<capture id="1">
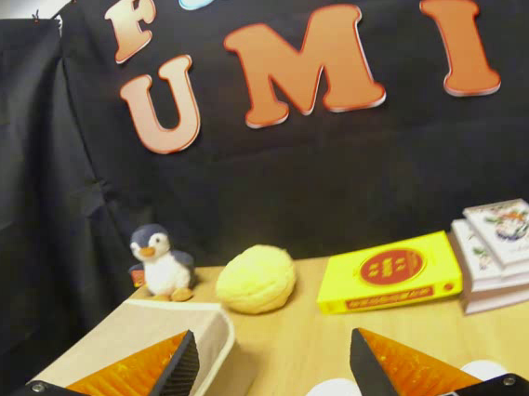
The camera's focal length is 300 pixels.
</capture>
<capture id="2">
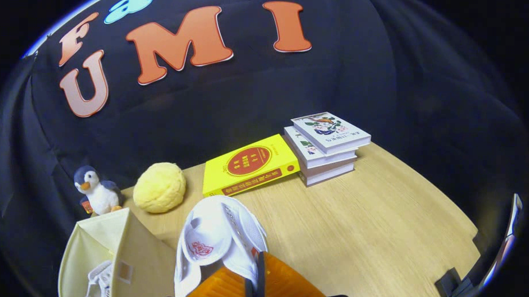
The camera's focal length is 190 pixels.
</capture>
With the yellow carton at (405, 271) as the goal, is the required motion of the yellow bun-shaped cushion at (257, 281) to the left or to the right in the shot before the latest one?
right
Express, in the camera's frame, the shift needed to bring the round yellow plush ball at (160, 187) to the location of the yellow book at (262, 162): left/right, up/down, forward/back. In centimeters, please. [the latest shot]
right: 26.9 cm, up: 7.5 cm, forward: 4.8 cm
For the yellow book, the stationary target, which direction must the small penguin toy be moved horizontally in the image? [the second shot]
right
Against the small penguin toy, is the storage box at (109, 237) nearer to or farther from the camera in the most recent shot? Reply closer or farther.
closer
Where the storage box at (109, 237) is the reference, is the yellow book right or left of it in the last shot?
right
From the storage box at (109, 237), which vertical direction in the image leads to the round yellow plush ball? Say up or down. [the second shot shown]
up
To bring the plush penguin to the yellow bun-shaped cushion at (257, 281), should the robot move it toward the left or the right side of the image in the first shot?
right
